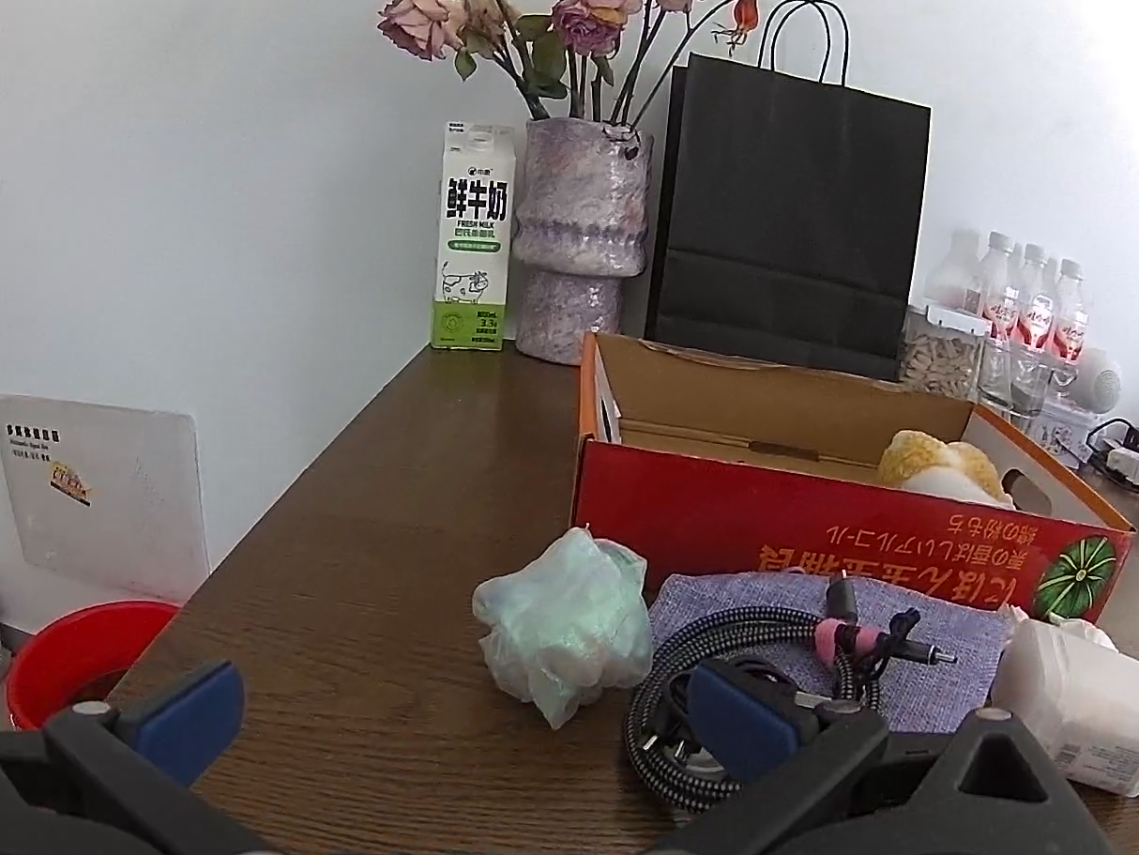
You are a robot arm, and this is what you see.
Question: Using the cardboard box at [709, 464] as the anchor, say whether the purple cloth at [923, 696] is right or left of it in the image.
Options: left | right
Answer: right

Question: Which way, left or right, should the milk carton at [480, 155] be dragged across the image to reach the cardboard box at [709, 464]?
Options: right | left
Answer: right

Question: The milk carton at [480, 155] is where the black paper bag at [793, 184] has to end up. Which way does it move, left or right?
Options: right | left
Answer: left

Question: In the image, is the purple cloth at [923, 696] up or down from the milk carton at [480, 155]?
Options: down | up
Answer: down

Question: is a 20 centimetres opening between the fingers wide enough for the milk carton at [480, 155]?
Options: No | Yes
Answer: Yes

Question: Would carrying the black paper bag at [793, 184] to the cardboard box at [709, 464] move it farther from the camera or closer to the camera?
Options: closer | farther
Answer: closer

